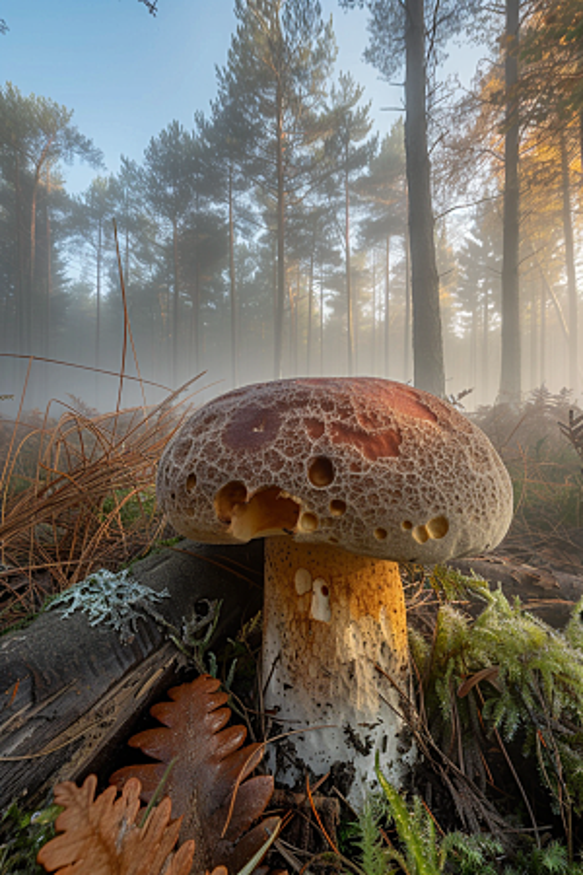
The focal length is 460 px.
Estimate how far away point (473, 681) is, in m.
0.193
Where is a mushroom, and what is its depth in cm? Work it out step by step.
Pixel: (337, 541)
Opposite edges: (325, 382), (356, 802)
Size in the image = √((356 − 325)² + (802 − 382)²) = 421 px
Real size ≈ 15.5 cm
Distance from the camera = focal length × real size ÷ size in the image = 460 × 15.5 ÷ 421 = 16.9 cm
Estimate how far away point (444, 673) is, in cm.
20.3
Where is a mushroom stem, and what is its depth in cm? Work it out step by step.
Pixel: (335, 662)
Opposite edges: (319, 545), (354, 804)
Size in the image = √((354 − 319)² + (804 − 545)²) = 261 px
Real size ≈ 10.6 cm
Distance from the camera = focal length × real size ÷ size in the image = 460 × 10.6 ÷ 261 = 18.7 cm
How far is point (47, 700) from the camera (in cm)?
15.3
